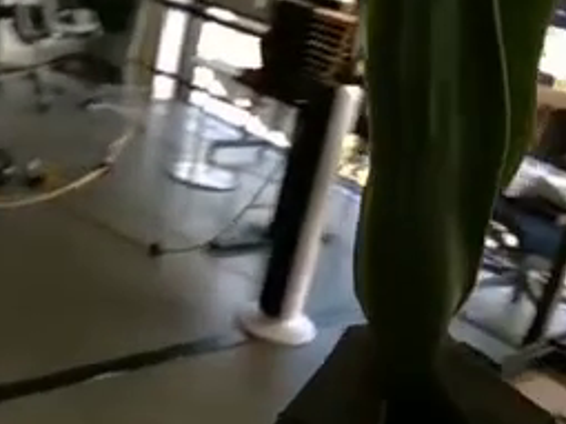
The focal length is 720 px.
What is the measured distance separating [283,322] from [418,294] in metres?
2.552

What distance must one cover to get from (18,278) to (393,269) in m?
2.593

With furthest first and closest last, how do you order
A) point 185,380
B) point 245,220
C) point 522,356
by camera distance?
point 245,220
point 185,380
point 522,356

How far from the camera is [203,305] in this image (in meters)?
2.638

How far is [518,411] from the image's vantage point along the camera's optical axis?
7.4cm

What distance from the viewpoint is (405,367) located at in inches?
3.52

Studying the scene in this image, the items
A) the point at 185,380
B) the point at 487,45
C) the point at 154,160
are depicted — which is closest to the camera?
the point at 487,45

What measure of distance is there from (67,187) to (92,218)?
0.333m

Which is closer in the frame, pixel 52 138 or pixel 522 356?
pixel 522 356

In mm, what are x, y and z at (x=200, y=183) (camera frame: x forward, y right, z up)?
(3796, -419, 146)

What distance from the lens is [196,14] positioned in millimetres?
4428

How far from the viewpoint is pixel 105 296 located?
253.0 centimetres

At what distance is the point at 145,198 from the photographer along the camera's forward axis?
3.465 metres

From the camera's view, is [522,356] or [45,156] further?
[45,156]

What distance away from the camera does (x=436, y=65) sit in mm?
84

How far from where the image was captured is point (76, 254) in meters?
2.792

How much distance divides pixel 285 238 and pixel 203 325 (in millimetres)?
412

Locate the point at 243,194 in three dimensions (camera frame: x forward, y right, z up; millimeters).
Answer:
(3763, -199, 88)

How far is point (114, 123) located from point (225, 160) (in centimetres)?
85.8

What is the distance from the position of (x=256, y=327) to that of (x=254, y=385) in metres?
0.345

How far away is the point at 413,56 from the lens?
0.275 ft

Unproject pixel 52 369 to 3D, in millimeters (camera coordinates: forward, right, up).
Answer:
(2069, -651, -449)
